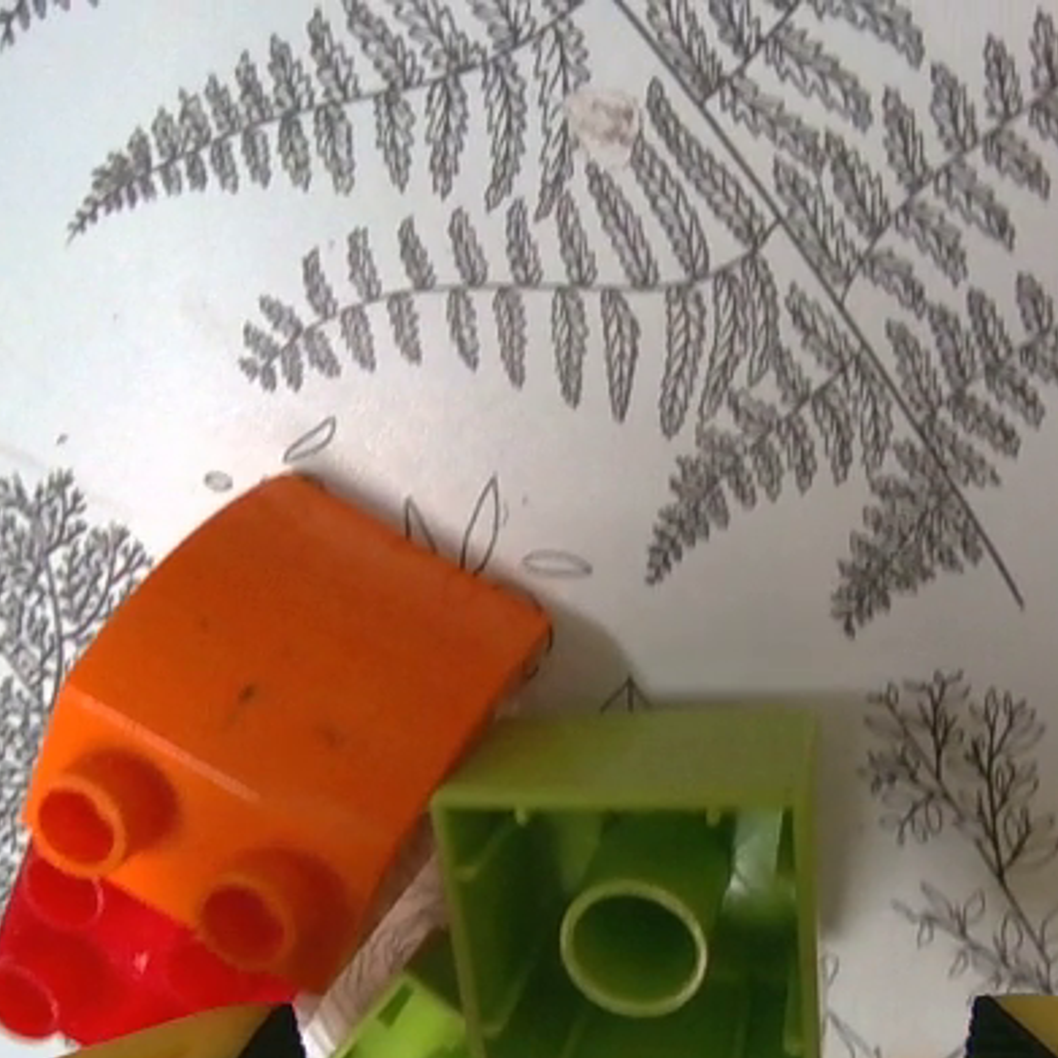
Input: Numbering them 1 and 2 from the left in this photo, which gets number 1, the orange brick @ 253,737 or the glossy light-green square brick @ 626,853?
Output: the orange brick
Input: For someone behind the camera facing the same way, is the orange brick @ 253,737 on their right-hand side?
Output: no
